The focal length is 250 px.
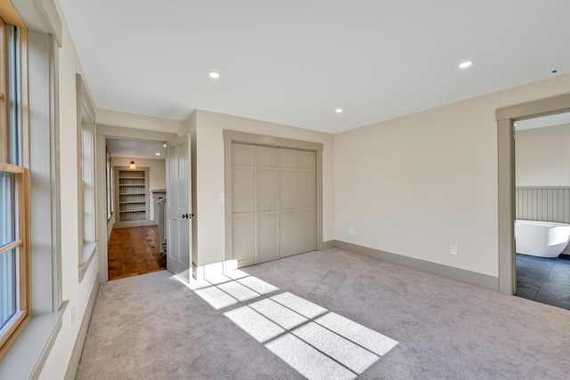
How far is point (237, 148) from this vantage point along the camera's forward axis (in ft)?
13.0

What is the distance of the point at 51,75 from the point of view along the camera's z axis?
128cm

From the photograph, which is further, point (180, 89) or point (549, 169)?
point (549, 169)

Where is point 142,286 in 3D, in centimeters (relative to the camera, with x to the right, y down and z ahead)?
(-188, 127, 326)

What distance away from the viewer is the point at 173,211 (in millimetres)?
3752

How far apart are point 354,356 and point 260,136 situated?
323cm

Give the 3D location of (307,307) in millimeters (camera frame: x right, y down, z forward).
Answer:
(243, 1256, 2629)

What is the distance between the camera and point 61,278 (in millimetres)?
1349

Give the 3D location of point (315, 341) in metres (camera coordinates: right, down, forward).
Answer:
(0.26, 1.27, 2.06)

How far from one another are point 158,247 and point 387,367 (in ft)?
16.8

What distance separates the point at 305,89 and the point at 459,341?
2845 millimetres

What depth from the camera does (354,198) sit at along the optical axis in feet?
15.5

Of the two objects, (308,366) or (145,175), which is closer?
(308,366)

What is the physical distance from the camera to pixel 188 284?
3.31 metres

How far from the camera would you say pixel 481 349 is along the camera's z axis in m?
1.95

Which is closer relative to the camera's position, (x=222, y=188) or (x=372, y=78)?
(x=372, y=78)

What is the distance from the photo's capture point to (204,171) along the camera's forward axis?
3559mm

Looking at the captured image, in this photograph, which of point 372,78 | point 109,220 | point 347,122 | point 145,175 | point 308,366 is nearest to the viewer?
point 308,366

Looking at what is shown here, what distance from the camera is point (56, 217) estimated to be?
51.5 inches

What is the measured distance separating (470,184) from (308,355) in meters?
2.92

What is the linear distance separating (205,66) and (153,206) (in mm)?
7952

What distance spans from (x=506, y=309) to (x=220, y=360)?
287 centimetres

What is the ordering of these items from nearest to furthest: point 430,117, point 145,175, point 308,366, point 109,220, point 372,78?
point 308,366 → point 372,78 → point 430,117 → point 109,220 → point 145,175
